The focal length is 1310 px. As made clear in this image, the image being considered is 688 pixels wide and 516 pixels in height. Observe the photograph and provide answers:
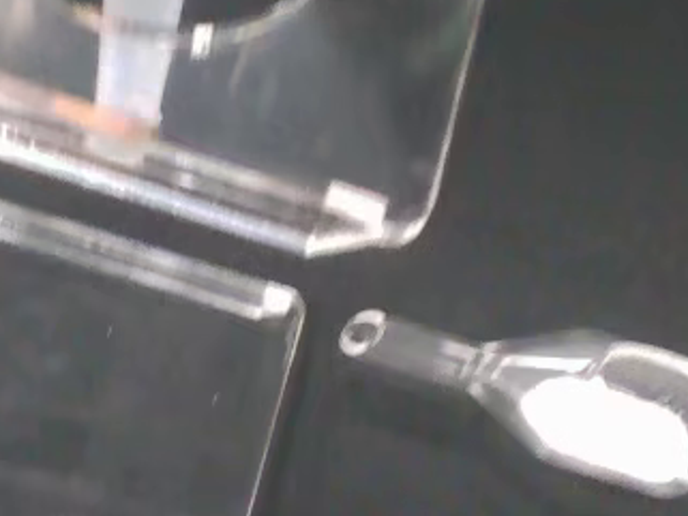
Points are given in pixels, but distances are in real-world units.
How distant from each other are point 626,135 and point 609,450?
0.106 meters

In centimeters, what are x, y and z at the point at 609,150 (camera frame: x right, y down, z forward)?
(8.1, -3.3, 40.0)

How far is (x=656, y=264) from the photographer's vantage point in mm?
385

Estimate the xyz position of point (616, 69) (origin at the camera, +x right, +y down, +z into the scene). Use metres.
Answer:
(0.085, -0.059, 0.415)

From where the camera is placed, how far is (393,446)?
13.42 inches

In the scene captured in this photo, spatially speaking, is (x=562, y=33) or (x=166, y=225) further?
(x=562, y=33)

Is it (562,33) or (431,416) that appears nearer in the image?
(431,416)

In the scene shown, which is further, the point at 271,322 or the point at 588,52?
the point at 588,52

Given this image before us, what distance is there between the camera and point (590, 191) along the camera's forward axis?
391 millimetres

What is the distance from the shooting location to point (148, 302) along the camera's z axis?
0.343 m

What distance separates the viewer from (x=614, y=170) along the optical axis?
0.397 metres

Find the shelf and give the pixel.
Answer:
(384, 99)

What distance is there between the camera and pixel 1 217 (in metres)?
0.345

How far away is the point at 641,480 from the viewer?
348 mm

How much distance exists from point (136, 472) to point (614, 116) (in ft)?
0.610

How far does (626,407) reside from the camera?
351 mm

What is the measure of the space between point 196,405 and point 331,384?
0.037 meters

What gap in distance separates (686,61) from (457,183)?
0.314ft
